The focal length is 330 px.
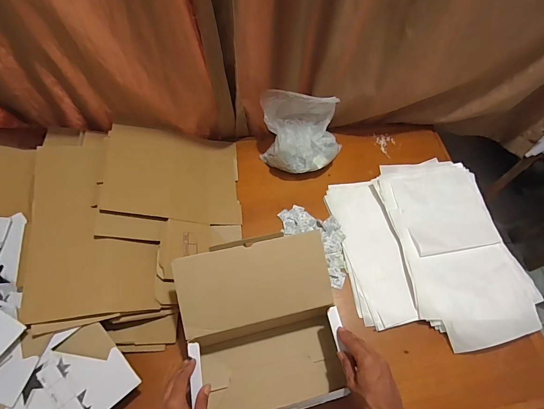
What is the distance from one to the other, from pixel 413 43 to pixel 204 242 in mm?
638

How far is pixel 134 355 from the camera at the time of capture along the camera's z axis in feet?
2.106

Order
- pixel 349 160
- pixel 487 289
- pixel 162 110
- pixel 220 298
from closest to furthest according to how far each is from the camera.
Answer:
pixel 220 298, pixel 487 289, pixel 162 110, pixel 349 160

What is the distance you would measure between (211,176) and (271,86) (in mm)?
272

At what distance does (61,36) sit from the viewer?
1.945ft

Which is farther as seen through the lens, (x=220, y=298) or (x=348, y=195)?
(x=348, y=195)

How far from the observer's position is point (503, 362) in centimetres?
65.8

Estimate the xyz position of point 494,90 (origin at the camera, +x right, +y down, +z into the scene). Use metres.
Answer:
(0.587, -0.300, 0.842)

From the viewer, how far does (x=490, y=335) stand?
64.1cm

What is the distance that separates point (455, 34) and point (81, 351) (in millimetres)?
980

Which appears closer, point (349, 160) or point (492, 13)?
point (492, 13)

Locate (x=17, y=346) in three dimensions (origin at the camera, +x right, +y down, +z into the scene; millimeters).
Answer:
(-441, 245, 575)

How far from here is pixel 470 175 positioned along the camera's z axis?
0.862 metres

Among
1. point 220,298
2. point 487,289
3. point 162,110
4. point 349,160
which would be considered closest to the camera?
point 220,298

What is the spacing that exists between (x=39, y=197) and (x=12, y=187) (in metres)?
0.077

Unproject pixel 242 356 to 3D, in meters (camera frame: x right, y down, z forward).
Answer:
(-0.060, 0.307, 0.656)

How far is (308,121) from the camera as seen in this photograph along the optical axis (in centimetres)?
86.5

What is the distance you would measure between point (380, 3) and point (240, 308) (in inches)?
25.41

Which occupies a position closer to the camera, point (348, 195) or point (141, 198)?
point (141, 198)

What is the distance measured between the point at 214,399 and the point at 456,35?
0.904m

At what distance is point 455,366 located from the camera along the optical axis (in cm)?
66.1

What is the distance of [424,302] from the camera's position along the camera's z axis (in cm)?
68.6

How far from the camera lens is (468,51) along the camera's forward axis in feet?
2.486
